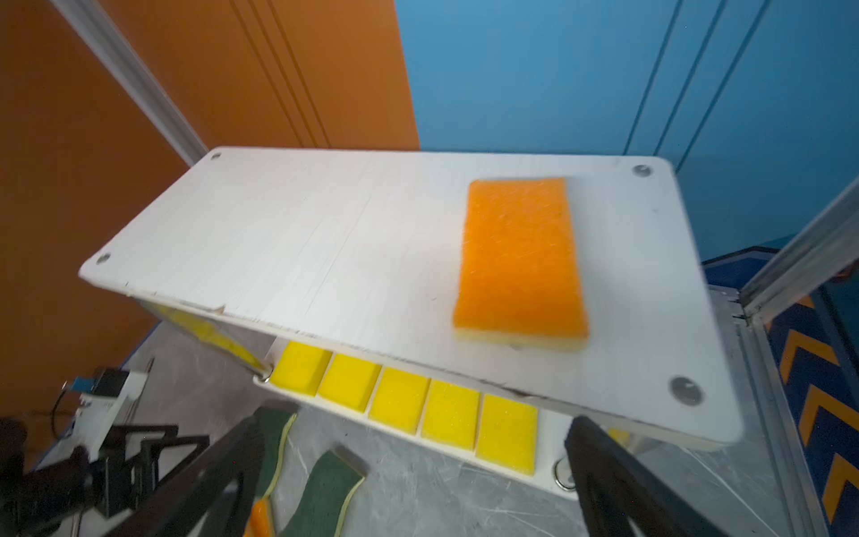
Query: Which is nearer to the fingers' tips: the orange-topped sponge at [520, 304] or the top board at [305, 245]?
Result: the orange-topped sponge
Query: For alignment with the green sponge at [335, 479], what lateral step should the arm take?
Result: left 117 millimetres
Query: Compute the distance along the gripper's forward axis from the finger tips to the green sponge at [335, 479].
Result: 192 millimetres
Query: Vertically, in the gripper's view, how far is the green sponge at [335, 479] from the jaws' center line?
Result: down 369 millimetres
